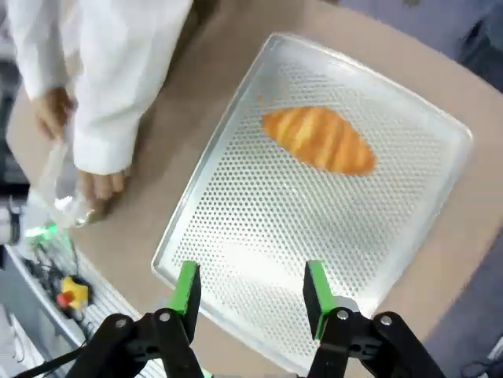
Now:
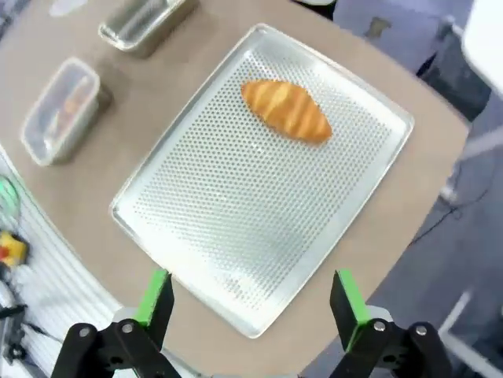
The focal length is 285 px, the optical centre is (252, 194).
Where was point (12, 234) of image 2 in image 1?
[73, 278]
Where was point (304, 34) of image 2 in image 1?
[327, 36]
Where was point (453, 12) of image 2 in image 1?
out of view
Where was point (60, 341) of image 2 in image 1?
hidden
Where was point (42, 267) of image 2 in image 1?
[104, 305]
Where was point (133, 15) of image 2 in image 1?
hidden
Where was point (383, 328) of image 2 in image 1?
on the gripper
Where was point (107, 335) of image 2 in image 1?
on the gripper
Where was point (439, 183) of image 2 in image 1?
out of view
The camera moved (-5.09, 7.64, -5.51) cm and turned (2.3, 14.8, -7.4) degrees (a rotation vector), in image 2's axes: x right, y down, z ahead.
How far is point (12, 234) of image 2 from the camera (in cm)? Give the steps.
Match in image 1: (73, 278)
Lens distortion: too large to triangulate
Depth by eye ≈ 60.3 cm
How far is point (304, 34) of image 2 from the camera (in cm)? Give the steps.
Match in image 1: (327, 36)
Lens distortion: too large to triangulate
Depth by eye ≈ 42.9 cm
